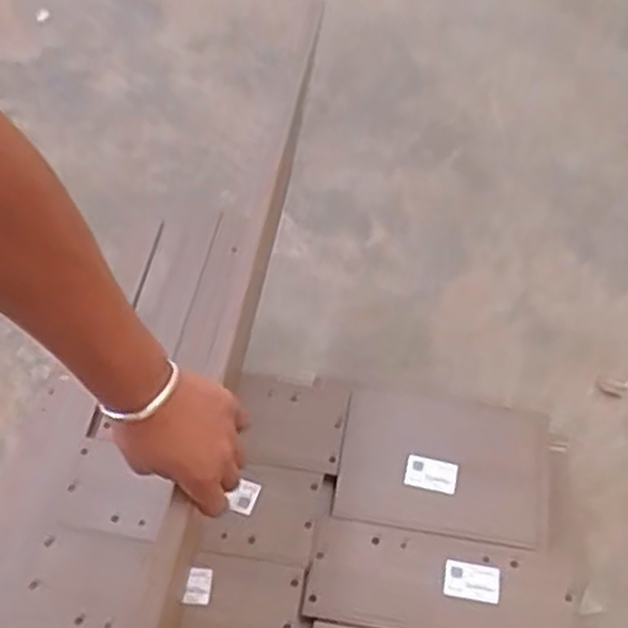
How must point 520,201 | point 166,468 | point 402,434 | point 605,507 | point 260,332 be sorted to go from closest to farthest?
point 166,468
point 402,434
point 605,507
point 260,332
point 520,201

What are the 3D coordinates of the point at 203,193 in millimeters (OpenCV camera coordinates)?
(-199, -215, 1503)

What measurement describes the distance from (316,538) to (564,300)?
0.87 m

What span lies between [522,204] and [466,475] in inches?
33.45

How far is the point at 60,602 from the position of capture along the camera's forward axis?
0.88 meters

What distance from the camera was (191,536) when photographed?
3.008ft

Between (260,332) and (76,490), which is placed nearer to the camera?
(76,490)

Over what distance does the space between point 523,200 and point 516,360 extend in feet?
1.61

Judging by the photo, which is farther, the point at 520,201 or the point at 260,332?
the point at 520,201

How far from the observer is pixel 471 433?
1.04m

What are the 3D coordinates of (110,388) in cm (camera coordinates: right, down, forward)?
(-14.0, 5.2, 56.6)

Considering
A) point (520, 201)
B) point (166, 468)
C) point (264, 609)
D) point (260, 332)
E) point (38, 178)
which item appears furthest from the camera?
point (520, 201)

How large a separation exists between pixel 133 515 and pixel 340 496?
23.9cm

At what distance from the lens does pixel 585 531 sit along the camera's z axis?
1218mm

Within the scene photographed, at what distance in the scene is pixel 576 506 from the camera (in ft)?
4.06

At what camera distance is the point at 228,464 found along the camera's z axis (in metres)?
0.64

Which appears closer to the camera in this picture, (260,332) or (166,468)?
(166,468)

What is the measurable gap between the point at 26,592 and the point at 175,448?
41.3 centimetres

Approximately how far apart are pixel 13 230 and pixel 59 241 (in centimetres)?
3.0

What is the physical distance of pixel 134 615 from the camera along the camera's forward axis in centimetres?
86.7

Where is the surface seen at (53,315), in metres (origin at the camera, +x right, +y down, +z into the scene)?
(-0.157, 0.002, 0.499)

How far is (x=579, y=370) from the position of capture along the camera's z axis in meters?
1.45

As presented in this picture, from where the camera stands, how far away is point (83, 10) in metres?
1.83
